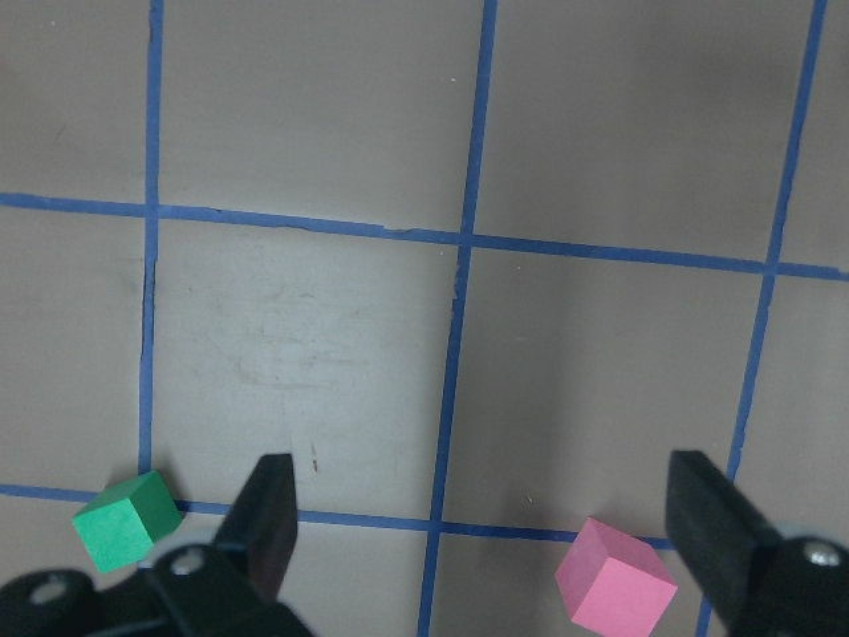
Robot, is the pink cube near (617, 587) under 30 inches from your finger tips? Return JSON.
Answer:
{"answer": true}
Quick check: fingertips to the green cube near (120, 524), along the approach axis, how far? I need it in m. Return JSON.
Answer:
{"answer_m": 0.257}
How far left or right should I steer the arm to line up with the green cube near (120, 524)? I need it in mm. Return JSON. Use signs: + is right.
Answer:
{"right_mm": -247}
